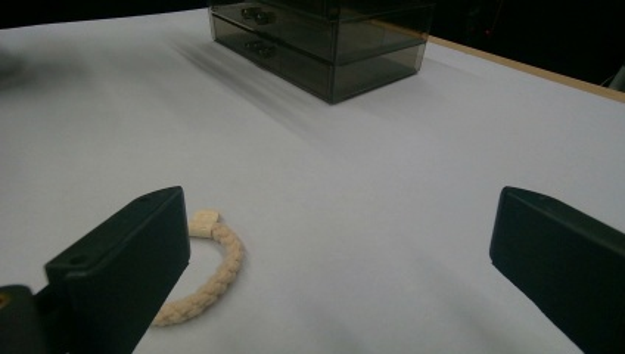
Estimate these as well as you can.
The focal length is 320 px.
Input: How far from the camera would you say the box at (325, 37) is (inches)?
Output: 10.4 in
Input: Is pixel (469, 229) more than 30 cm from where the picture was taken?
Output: No
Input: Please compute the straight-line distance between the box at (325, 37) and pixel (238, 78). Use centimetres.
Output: 11.1 cm
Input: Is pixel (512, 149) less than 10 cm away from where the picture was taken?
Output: No
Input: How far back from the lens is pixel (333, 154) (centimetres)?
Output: 23.0 cm
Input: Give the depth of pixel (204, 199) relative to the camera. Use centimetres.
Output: 18.9 cm
